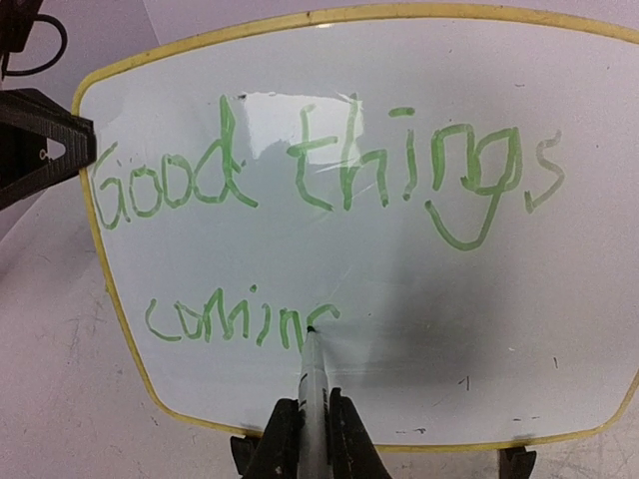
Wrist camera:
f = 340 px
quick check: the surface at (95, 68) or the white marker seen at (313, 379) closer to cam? The white marker seen at (313, 379).
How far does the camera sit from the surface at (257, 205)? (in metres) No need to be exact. It's about 0.13 m away.
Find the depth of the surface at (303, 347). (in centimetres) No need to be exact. I'd estimate 14 cm.
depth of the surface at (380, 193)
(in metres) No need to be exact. The surface at (380, 193) sits about 0.12 m away.
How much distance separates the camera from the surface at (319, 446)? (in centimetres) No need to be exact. Its depth is about 8 cm.
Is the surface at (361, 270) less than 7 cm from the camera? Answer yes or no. no
